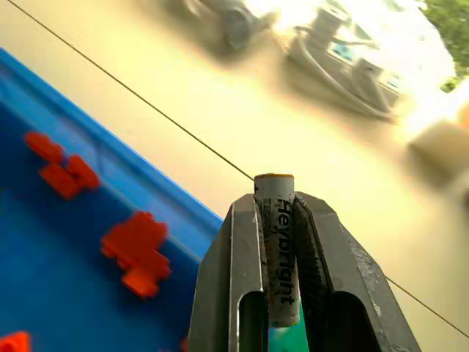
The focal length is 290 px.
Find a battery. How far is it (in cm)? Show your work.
Position in the image: (274, 188)
Opposite edges: (273, 173), (280, 327)
Size in the image = √((280 − 273)² + (327 − 173)²) = 154 px
Physical size ≈ 4.8 cm
Distance from the camera = focal length × physical size ÷ size in the image = 290 × 4.8 ÷ 154 = 9.0 cm
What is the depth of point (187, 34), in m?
0.360
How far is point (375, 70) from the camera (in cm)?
33.8
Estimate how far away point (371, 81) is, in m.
0.345
